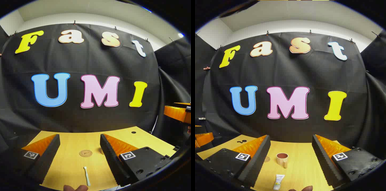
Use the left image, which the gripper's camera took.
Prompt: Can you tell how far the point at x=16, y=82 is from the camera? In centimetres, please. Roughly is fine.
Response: 52 cm

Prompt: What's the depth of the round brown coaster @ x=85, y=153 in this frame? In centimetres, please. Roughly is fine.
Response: 48 cm

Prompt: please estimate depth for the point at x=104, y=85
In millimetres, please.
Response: 734 mm

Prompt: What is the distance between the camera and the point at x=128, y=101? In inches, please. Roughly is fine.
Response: 32 in

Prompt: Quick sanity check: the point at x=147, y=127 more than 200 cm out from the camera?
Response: Nope

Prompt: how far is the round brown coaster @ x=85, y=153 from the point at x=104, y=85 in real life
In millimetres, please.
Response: 639 mm

